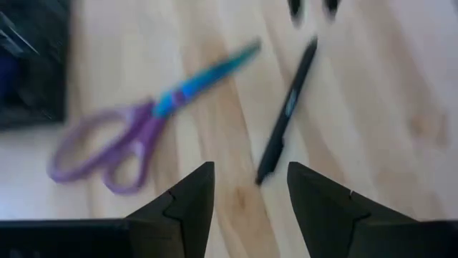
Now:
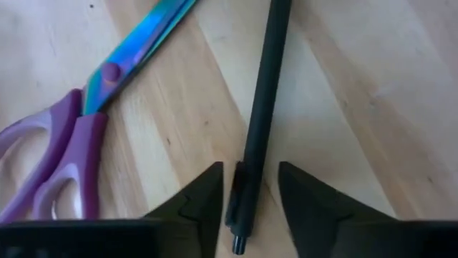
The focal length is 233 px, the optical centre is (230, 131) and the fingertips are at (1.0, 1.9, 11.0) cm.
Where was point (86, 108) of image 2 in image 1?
[155, 112]
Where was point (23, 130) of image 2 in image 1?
[106, 114]
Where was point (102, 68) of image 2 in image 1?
[171, 90]
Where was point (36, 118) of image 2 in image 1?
[118, 109]
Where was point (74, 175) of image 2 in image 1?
[137, 151]
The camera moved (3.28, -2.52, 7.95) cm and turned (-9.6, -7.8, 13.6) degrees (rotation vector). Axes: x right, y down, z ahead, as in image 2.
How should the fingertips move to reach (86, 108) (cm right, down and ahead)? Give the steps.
In image 1: (155, 112)
Lens distortion: small
With the camera's turn undone = (155, 112) rotated by (9.6, 7.8, -13.6) degrees = (180, 88)
Disparity in x = 180 - 86 = 94 px
Pixels from centre = 180 - 230 = -50 px
Depth = (focal length · move right - pixels from centre · move ahead) / disparity = (233 · 3.28 - (-50) · 7.95) / 94 = (764.24 - (-397.5)) / 94 = 1161.74 / 94 = 12.4 cm
Right of the camera = (x - centre x) · depth / focal length = (86 - 230) · 12.4 / 233 = -7.7 cm
Down from the camera = (y - centre y) · depth / focal length = (108 - 131) · 12.4 / 233 = -1.2 cm
Offset = (right, down, depth) - fingertips = (-7.7, -1.2, 12.4) - (1.0, 1.9, 11.0) = (-8.7, -3.1, 1.4) cm
Between the fingers? no
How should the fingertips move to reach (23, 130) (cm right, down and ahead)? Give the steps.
In image 1: (106, 114)
Lens distortion: small
With the camera's turn undone = (106, 114) rotated by (9.6, 7.8, -13.6) degrees = (137, 102)
Disparity in x = 137 - 23 = 114 px
Pixels from centre = 137 - 230 = -93 px
Depth = (focal length · move right - pixels from centre · move ahead) / disparity = (233 · 3.28 - (-93) · 7.95) / 114 = (764.24 - (-739.35)) / 114 = 1503.59 / 114 = 13.2 cm
Right of the camera ≈ -12.0 cm
Down from the camera ≈ 0.0 cm
Offset = (right, down, depth) - fingertips = (-12.0, 0.0, 13.2) - (1.0, 1.9, 11.0) = (-13.0, -1.9, 2.2) cm
Between the fingers? no
